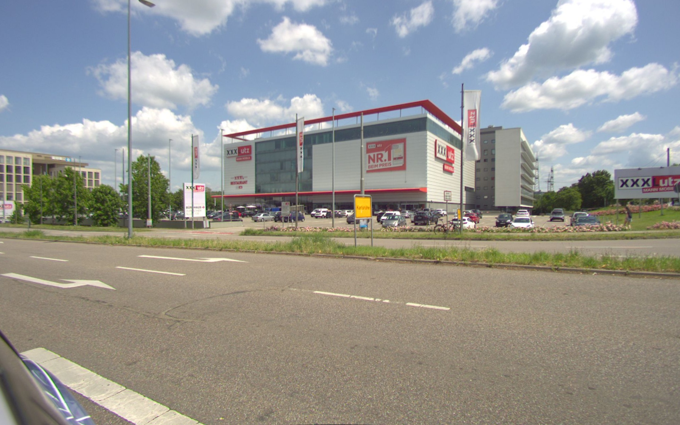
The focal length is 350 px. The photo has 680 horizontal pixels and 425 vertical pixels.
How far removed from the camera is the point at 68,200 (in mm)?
62918

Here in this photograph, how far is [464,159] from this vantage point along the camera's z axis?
26.1m

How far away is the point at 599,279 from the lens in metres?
6.30

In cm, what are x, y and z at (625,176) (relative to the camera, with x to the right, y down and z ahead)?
(4196, -480, 5090)

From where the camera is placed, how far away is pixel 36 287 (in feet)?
23.8

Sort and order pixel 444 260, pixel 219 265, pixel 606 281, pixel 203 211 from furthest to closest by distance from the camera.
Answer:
pixel 203 211 > pixel 219 265 > pixel 444 260 > pixel 606 281

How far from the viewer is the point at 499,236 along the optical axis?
20372 millimetres

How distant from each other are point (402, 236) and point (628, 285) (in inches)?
690

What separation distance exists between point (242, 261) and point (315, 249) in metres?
2.19

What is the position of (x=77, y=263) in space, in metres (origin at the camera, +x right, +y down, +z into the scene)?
(-7.80, 1.54, 10.69)

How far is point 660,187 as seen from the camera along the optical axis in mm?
48873

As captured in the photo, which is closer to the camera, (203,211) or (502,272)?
(502,272)

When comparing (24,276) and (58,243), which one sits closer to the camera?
(24,276)

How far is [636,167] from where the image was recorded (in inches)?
1982

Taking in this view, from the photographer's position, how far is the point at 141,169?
1930 inches

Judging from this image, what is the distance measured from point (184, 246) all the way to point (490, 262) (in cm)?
1131

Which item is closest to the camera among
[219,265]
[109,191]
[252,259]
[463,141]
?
[219,265]

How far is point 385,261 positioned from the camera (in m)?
9.03

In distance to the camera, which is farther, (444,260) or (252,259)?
(252,259)

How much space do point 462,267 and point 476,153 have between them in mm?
20104

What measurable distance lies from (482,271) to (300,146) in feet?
93.5

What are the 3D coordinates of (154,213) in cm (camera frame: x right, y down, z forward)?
(-2571, 29, 5030)

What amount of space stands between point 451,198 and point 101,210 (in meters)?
57.5
